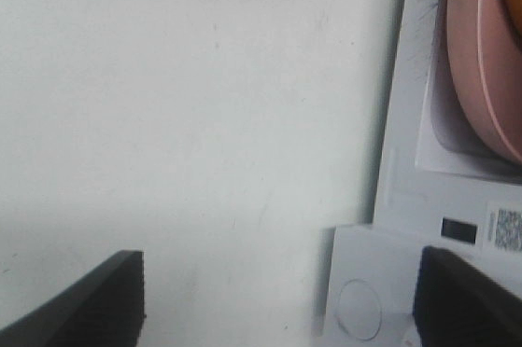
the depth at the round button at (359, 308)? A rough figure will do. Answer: about 286 mm
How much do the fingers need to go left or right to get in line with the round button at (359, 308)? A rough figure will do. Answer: 50 mm to the right
